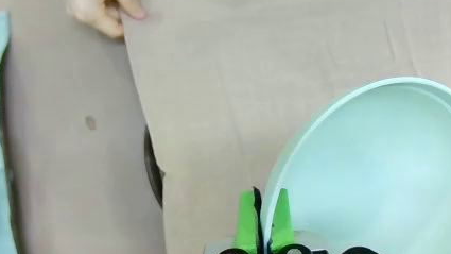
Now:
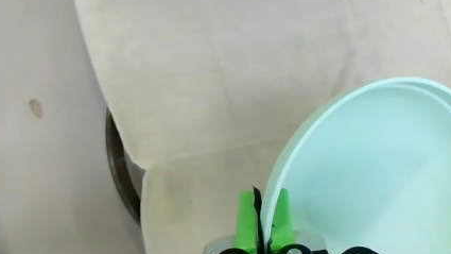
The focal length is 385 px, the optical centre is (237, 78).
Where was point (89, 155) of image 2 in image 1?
[128, 162]
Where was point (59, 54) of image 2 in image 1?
[110, 85]
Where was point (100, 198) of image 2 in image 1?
[133, 195]
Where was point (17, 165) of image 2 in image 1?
[70, 166]
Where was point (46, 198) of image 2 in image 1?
[90, 193]
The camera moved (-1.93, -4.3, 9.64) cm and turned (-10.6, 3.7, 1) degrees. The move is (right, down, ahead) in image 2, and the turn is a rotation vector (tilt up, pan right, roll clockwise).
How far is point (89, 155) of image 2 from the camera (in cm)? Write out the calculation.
Same point in image 1: (128, 162)
Lens distortion: too large to triangulate
Depth ≈ 28.2 cm
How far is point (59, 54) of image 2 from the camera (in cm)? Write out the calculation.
Same point in image 1: (110, 85)
Lens distortion: too large to triangulate
Depth ≈ 28.1 cm
